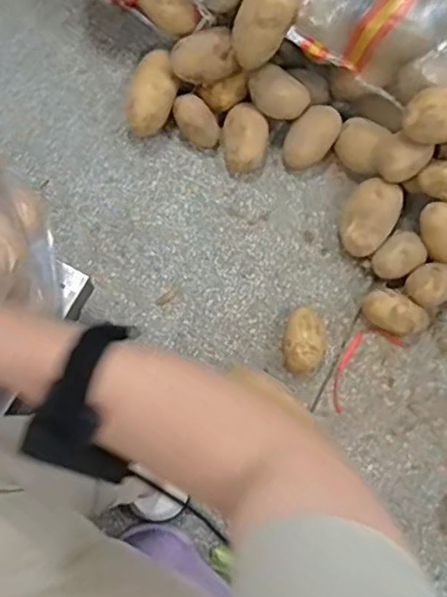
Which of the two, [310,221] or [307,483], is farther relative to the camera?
[310,221]

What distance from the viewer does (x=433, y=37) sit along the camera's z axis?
0.729 meters

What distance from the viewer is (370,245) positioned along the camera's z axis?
2.632 feet

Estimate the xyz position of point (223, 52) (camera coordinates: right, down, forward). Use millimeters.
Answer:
(-1, -337, 789)

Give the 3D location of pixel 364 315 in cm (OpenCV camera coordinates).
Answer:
(19.4, 2.2, 81.5)

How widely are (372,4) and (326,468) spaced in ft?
2.171

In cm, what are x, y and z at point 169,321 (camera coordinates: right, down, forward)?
(-7.6, 3.1, 80.5)

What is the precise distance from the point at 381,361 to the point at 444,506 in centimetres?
19.6

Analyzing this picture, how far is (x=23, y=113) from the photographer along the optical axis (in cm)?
87.1

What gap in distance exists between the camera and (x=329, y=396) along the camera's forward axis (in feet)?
2.597

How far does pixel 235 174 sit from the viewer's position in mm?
856

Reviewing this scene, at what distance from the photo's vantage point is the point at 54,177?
84.3 cm

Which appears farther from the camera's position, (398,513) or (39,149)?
(39,149)

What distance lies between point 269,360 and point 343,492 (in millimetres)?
528

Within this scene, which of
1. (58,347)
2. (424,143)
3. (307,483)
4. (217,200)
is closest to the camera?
(307,483)

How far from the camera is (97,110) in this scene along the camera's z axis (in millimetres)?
875

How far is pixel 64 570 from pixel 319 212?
2.062 feet

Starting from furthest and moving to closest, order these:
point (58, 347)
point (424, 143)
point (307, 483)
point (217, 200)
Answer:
point (217, 200) > point (424, 143) > point (58, 347) > point (307, 483)

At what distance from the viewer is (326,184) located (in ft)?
2.836

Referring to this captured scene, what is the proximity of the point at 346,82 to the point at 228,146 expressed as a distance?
0.605ft

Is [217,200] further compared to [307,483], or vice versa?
[217,200]

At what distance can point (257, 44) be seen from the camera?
0.748 m

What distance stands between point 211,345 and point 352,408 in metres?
0.205
